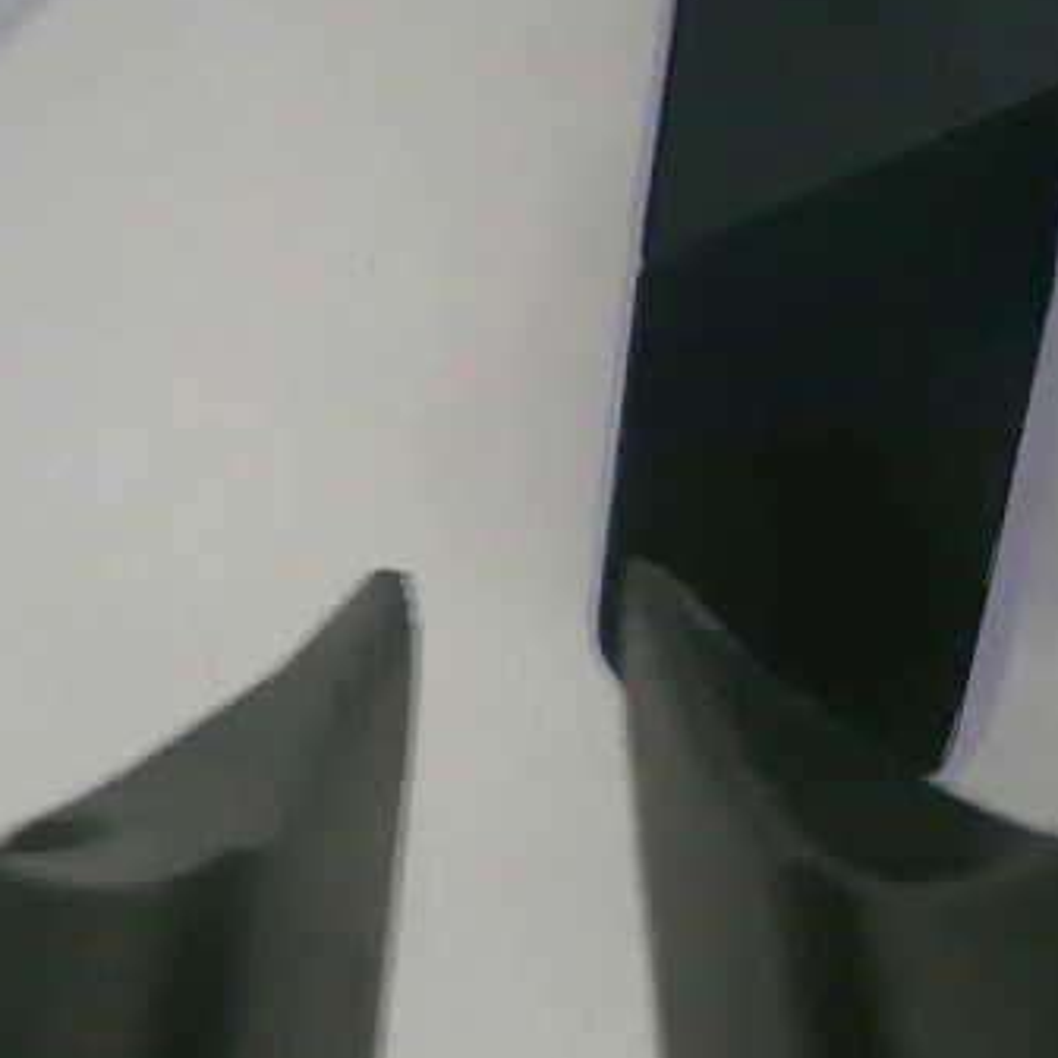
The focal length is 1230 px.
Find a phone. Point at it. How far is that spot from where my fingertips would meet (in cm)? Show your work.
Where the fingertips would meet: at (518, 590), depth ≈ 14.9 cm
Phone: at (886, 42), depth ≈ 19.7 cm
Ahead = object depth - fingertip depth = 19.7 - 14.9 = 4.8 cm
Right of the fingertips ≈ 5.9 cm
Down from the fingertips ≈ -8.2 cm
Total distance = √(ahead² + right² + down²) = √(4.8² + 5.9² + (-8.2)²) = 11.2 cm
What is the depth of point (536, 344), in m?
0.25
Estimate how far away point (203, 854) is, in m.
0.07
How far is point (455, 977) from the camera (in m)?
0.29
